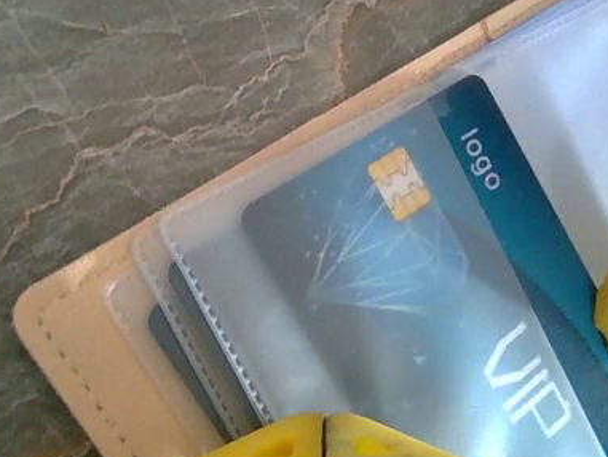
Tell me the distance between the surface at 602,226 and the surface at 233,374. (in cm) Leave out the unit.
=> 8.4
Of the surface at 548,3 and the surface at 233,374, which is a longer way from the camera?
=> surface at 548,3
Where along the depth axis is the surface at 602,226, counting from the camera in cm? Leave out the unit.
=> 12.9
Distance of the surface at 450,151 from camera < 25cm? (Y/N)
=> Y.
